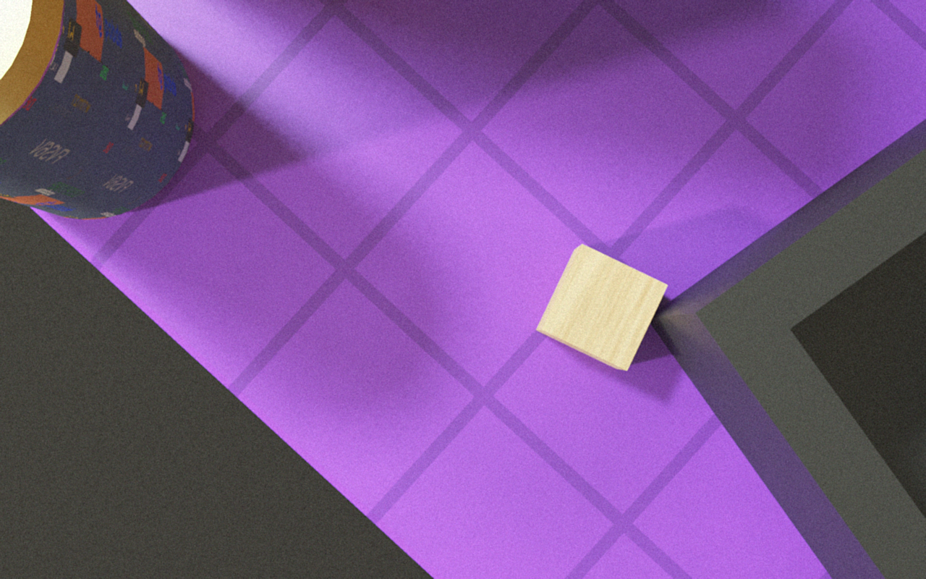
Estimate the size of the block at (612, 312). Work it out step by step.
Physical span ~ 2.3 cm
Edges: (557, 286), (646, 328)
Apparent span = sqrt((646 - 557)**2 + (328 - 286)**2) = 98 px
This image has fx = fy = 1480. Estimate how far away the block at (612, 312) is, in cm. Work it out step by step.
Distance from the camera = focal length * physical span / apparent span = 1480 * 2.3 / 98 = 34.7 cm
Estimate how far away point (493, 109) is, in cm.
37.5
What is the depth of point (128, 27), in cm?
29.7
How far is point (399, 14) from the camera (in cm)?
37.6
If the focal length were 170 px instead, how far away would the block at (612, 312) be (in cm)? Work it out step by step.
Distance from the camera = focal length * physical span / apparent span = 170 * 2.3 / 98 = 4.0 cm
